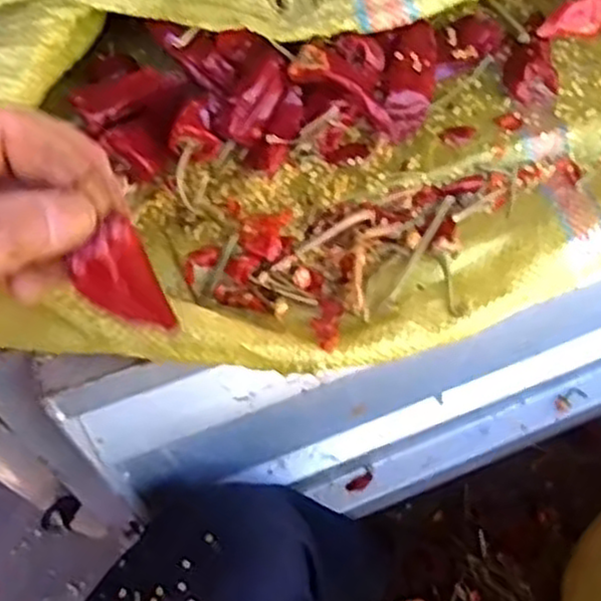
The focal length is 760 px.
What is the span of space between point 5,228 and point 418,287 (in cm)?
21.8

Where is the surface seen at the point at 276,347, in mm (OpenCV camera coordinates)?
(-10, 23, 380)

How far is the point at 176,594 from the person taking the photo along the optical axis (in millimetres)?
442

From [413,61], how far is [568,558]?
60.6cm

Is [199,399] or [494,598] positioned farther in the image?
[494,598]

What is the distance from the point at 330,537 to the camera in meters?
0.886

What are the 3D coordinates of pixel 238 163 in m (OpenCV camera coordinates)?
(-0.035, -0.081, 0.457)

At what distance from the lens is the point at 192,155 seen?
44.0 cm

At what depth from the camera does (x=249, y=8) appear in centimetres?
43.5

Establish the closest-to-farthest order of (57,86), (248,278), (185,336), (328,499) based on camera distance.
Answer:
1. (185,336)
2. (248,278)
3. (57,86)
4. (328,499)

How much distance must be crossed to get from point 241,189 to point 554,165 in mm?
188

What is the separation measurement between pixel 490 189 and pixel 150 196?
0.196 m

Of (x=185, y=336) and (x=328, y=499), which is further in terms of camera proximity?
(x=328, y=499)

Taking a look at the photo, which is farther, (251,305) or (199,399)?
(199,399)

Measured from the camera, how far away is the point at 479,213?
0.431m

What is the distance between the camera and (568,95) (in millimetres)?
459

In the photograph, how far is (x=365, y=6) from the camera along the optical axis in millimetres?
424

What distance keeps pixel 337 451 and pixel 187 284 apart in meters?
0.214

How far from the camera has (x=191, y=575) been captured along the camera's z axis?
445 millimetres

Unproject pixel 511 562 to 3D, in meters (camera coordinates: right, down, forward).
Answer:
(0.235, 0.292, 0.827)

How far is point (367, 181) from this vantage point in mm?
440

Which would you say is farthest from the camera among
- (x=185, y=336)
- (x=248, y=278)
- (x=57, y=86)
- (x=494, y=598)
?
(x=494, y=598)
